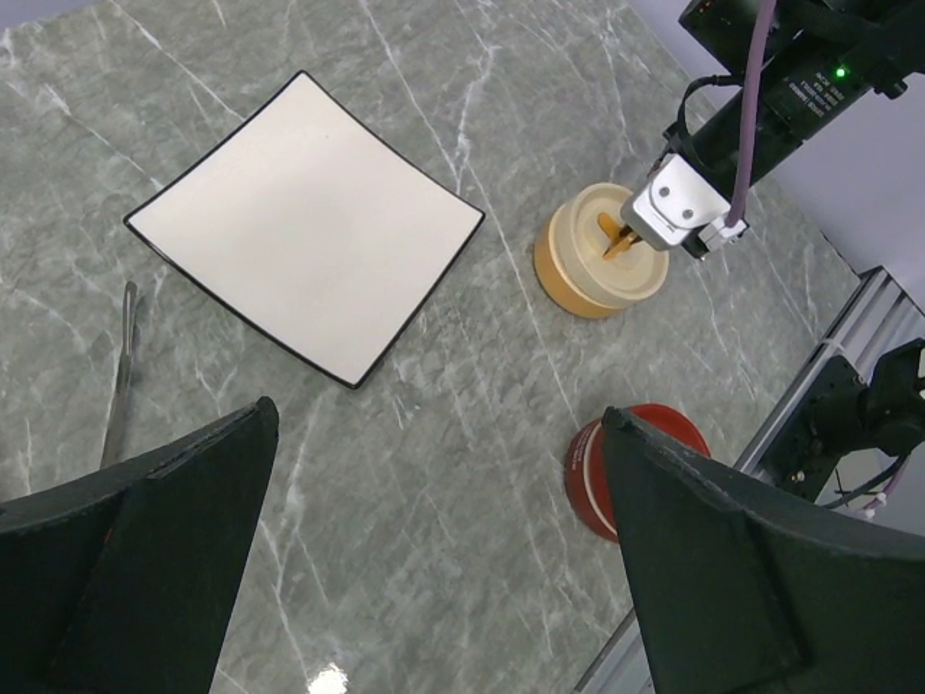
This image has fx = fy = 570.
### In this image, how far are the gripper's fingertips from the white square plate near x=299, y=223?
37.1 cm

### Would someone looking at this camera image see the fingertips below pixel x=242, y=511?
no

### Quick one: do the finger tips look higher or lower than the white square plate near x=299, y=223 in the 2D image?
lower

